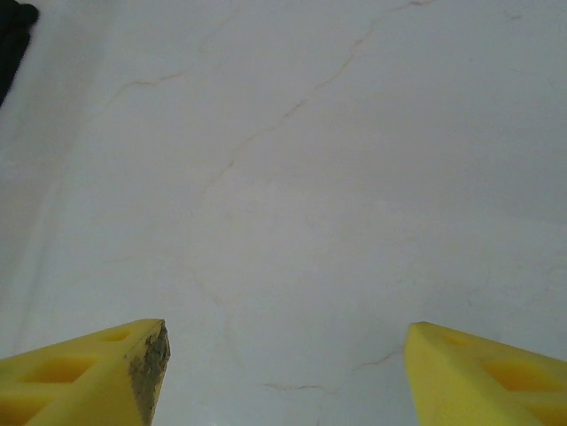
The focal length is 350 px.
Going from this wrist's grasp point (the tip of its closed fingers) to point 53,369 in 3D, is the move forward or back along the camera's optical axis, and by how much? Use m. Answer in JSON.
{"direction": "back", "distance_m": 0.023}

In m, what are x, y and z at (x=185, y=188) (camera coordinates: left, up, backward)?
(0.074, 0.019, -0.267)

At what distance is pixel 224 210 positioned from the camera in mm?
247

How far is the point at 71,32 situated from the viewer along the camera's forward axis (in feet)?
1.30

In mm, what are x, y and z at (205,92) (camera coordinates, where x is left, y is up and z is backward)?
(62, 98, -282)

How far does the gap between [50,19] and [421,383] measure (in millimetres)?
541

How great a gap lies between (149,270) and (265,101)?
153 mm

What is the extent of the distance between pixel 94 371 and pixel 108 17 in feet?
1.37

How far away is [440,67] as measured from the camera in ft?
0.67

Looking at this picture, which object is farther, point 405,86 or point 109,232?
point 109,232

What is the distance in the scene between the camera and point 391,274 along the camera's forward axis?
7.50 inches

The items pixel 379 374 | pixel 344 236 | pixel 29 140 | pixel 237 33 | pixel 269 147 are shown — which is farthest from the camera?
pixel 29 140

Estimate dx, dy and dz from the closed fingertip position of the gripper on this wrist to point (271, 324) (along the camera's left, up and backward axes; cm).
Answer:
(0.8, -3.4, -11.9)

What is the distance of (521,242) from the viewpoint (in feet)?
0.55

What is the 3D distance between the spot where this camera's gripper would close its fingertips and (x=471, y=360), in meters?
0.04

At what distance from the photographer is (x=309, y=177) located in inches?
8.86

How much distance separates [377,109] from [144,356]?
19.0cm

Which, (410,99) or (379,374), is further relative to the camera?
(410,99)

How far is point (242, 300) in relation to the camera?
225 millimetres

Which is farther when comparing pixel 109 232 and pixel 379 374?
pixel 109 232

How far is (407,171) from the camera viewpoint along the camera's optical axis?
199mm

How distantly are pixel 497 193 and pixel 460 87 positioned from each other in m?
0.07

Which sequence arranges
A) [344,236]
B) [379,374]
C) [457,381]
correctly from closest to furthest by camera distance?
[457,381] < [379,374] < [344,236]

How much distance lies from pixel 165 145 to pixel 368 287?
19.9 cm

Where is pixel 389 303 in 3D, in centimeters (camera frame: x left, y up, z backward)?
(-5.8, -4.9, -18.7)

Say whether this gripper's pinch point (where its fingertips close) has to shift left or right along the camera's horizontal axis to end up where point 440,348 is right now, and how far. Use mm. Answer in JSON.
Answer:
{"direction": "right", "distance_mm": 33}

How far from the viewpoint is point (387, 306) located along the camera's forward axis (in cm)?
18.7
